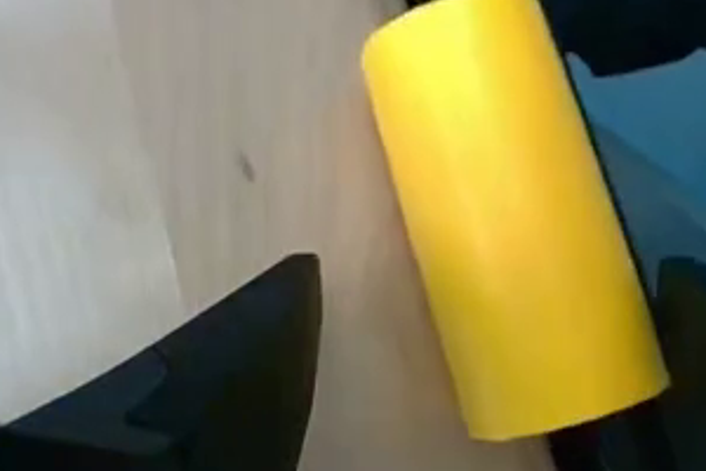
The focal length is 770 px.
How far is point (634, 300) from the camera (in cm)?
10.6
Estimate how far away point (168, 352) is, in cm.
7.3
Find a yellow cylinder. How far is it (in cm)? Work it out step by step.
Pixel: (511, 217)
Edge pixels: (412, 240), (604, 182)
Size in pixels = sqrt((604 - 412)**2 + (240 - 182)**2) = 201 px
Physical size ~ 2.9 cm
Distance = focal length * physical size / size in pixels = 770 * 2.9 / 201 = 11.1 cm
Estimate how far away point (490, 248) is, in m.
0.105
